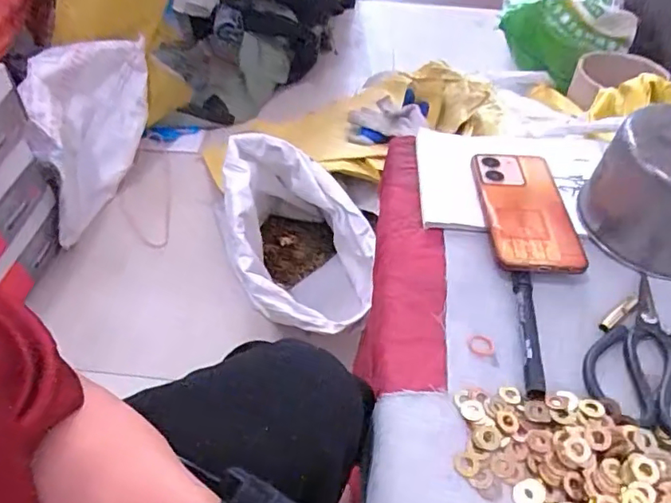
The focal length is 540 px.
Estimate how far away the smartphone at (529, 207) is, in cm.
51.7
